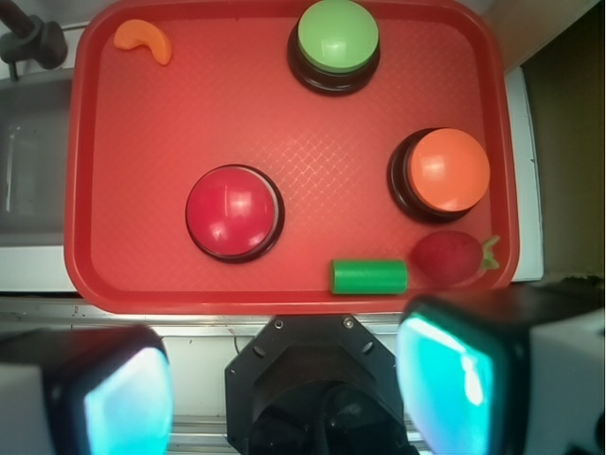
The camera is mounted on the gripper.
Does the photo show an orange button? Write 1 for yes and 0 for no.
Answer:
1
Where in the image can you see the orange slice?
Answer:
[144, 39]
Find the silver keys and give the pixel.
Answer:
I can't see the silver keys here.
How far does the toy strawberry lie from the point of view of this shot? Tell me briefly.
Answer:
It's 0.259 m away.
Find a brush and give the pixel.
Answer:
I'd need a view that shows the brush, and this one doesn't.
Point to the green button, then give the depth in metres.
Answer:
[338, 35], 0.258 m
